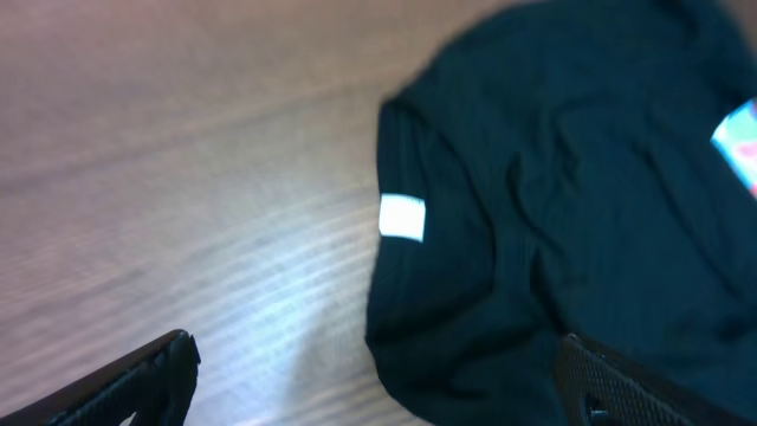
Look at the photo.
To grab the black fabric at (589, 237), should the gripper move toward the right or left side of the image? right
If the black fabric at (589, 237) were dragged vertically to the bottom of the photo, would the bottom-left quarter contain it? no
